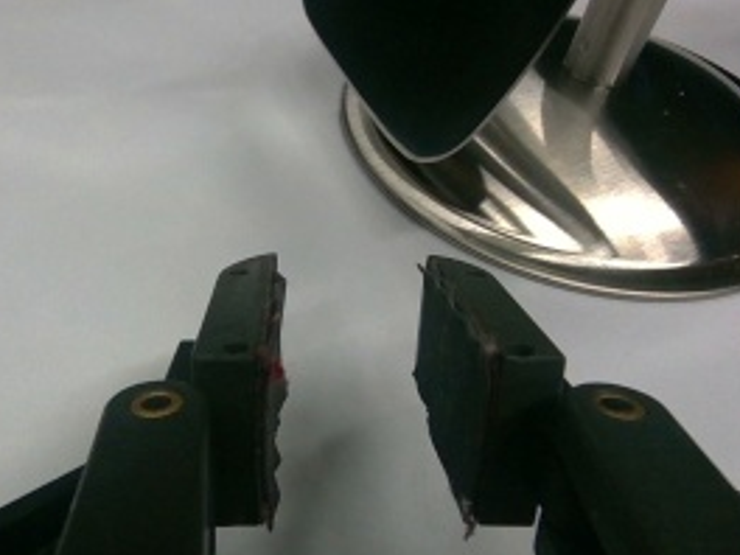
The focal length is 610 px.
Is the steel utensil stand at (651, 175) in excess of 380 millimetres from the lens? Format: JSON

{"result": false}

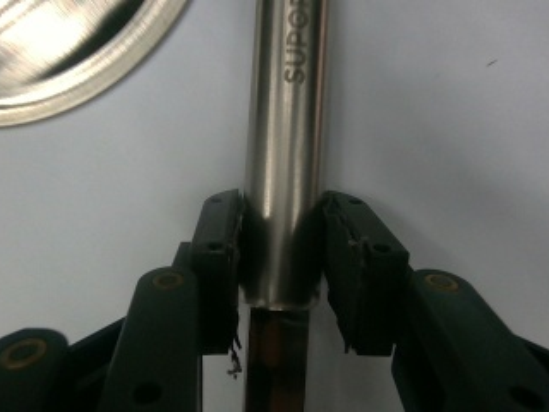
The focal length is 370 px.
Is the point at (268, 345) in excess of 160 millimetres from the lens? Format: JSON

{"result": false}

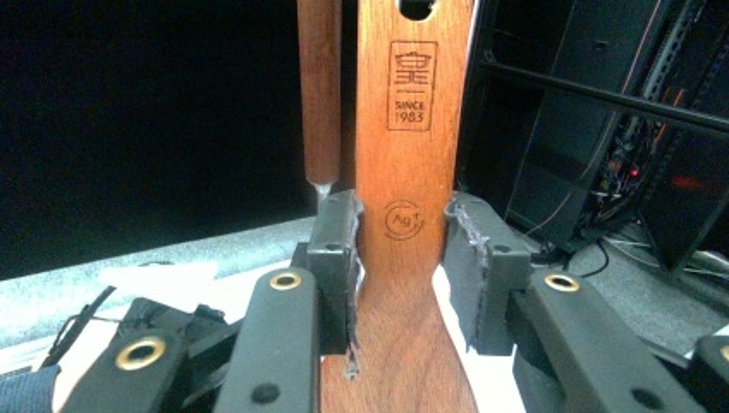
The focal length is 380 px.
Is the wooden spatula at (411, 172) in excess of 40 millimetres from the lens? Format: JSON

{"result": true}

